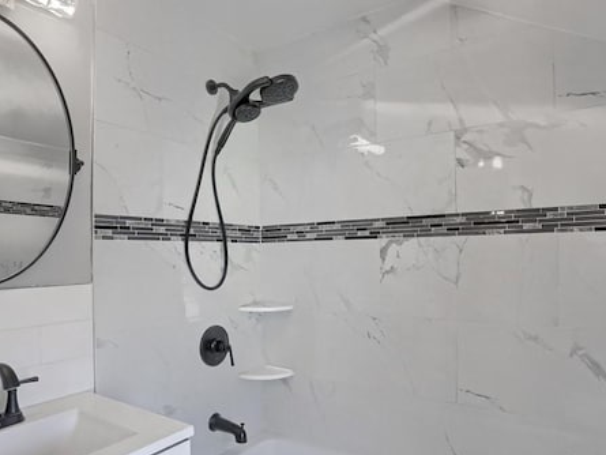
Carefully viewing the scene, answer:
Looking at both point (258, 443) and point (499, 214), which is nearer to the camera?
point (499, 214)

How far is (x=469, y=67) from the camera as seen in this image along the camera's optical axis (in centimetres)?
177

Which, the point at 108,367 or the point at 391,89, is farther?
the point at 391,89

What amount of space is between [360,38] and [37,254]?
1.56m

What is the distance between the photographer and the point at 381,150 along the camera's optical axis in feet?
6.34

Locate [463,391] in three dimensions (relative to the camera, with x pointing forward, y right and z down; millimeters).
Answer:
(1718, 598, 619)

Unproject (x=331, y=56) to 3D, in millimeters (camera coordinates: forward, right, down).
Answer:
(2088, 123, -772)

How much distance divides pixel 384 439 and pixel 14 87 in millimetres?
1861

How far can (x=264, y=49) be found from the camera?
225 centimetres

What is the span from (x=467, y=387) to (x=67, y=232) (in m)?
1.52

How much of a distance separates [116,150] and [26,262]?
1.65 ft

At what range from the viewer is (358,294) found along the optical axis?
195 cm

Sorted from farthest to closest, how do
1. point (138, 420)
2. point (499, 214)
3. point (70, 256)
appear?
point (499, 214) → point (70, 256) → point (138, 420)

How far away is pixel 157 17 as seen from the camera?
5.71 feet

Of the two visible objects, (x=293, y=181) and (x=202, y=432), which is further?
(x=293, y=181)

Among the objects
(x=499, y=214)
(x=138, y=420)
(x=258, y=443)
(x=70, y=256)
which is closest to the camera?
(x=138, y=420)

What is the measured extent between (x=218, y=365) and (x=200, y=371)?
112mm

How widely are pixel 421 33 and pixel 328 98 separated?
0.45 m

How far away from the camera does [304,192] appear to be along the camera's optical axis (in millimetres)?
2114

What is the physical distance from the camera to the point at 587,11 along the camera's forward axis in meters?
1.42

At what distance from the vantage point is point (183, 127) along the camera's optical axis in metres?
1.82

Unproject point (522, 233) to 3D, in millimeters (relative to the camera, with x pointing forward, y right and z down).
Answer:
(1638, 756, 25)

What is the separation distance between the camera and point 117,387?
58.1 inches
